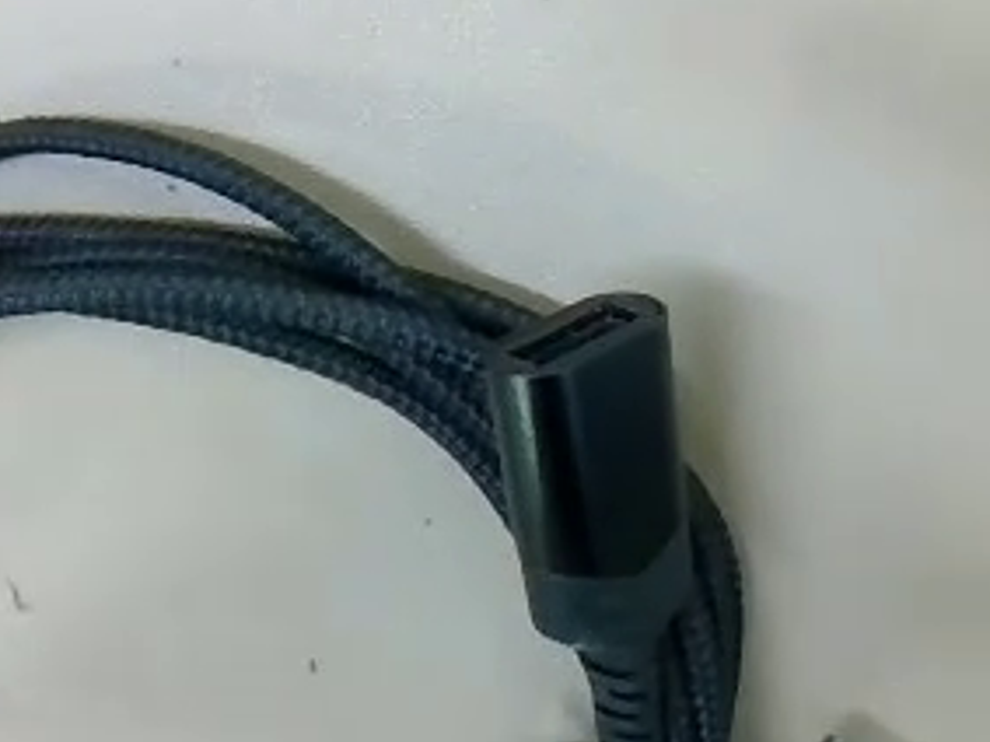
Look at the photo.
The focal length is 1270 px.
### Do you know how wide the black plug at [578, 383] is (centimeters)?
1.8

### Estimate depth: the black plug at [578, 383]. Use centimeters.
11.8

